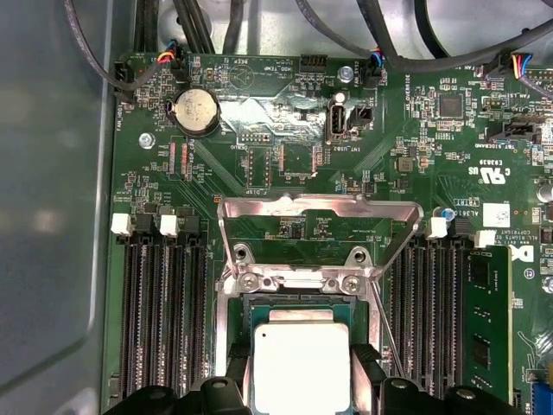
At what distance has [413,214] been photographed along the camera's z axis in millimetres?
162

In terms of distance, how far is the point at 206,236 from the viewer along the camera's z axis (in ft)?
0.528

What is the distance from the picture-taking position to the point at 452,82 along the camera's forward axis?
0.167 meters

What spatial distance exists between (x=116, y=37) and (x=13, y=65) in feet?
0.238

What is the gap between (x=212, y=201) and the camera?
0.162 metres

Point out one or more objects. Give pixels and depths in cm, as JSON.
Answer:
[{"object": "cpu cover", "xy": [319, 207], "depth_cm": 16.2}, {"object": "coin battery", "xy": [193, 113], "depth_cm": 15.8}]

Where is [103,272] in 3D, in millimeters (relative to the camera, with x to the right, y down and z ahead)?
(-80, 28, 157)

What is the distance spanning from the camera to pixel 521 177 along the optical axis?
6.46 inches

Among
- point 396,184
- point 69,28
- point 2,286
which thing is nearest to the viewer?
point 2,286

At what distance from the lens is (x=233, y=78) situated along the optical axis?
16.5cm

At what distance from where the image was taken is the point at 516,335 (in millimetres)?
160

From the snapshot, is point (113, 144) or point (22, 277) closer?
point (22, 277)

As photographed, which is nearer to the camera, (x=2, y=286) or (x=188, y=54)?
(x=2, y=286)

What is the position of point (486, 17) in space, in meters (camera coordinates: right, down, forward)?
(0.114, -0.105, 0.183)

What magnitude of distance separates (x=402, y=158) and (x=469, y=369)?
0.099m

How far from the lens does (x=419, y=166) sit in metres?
0.164

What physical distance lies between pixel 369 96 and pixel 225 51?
0.258 feet

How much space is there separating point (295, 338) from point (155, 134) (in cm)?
11.4
